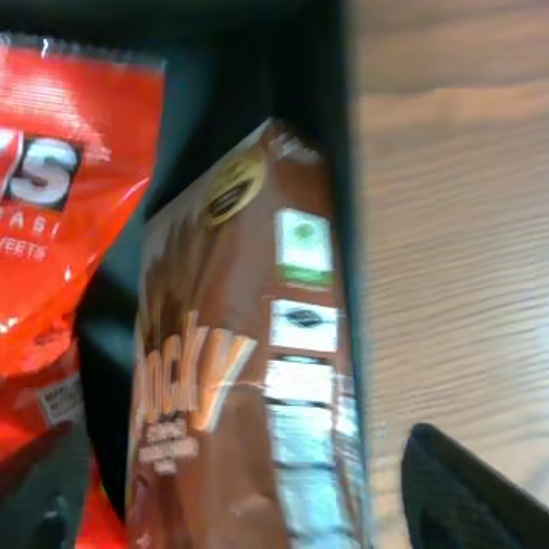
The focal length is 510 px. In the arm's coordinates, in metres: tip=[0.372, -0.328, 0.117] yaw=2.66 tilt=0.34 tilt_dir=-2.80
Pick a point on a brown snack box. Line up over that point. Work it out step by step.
Brown snack box: pixel (244, 440)
Where the gripper would land: (208, 382)
Offset right in the image ≈ 0.007 m
Offset up in the image ≈ -0.011 m
Image right, in the arm's axes = (cos(yaw), sin(yaw)) = (cos(2.66), sin(2.66)) = (-0.886, 0.463)
Image up, in the arm's axes = (-sin(yaw), cos(yaw)) = (-0.463, -0.886)
Move = offset right · image right + offset up · image up = 0.007 · (-0.886, 0.463) + (-0.011) · (-0.463, -0.886) = (-0.001, 0.013) m
Goal = tip + move = (0.372, -0.328) + (-0.001, 0.013) = (0.371, -0.315) m
Length of the move = √((-0.001)² + 0.013²) = 0.013 m
Already lined up (within 0.02 m)? 0.013 < 0.02, so yes
